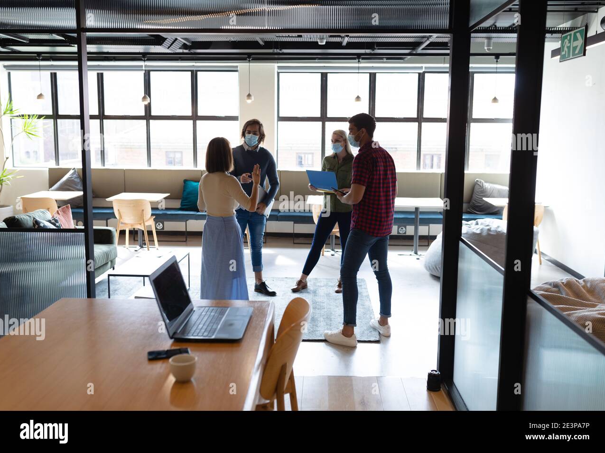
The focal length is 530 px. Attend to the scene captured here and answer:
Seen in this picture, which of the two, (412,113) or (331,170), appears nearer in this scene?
(331,170)

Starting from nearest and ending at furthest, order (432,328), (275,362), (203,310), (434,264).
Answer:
(275,362) → (203,310) → (432,328) → (434,264)

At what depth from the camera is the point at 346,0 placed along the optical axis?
3077 mm

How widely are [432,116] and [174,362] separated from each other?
25.5 feet

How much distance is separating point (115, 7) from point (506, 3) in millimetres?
2201

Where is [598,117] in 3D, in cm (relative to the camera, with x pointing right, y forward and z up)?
(326, 579, 120)

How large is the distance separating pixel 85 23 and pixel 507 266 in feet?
8.88

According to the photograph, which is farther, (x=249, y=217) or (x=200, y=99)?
(x=200, y=99)

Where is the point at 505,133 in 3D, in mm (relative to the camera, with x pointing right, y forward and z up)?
(3336, 8635, 1524)

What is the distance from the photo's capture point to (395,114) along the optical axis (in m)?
8.67

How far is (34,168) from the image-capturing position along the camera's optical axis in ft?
29.6

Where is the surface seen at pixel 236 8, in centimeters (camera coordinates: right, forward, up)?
(-40, 315, 130)

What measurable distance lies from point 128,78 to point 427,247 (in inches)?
221

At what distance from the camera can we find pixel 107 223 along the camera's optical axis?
314 inches

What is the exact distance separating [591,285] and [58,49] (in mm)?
8212

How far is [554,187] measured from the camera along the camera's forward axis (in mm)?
6912

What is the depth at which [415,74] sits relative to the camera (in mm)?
8563

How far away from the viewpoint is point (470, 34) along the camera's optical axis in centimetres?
296

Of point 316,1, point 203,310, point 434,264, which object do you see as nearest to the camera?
point 203,310

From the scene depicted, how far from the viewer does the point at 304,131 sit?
28.6ft

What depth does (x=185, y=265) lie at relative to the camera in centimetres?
581

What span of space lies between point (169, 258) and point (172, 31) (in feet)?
5.49

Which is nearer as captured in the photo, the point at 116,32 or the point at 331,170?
the point at 116,32
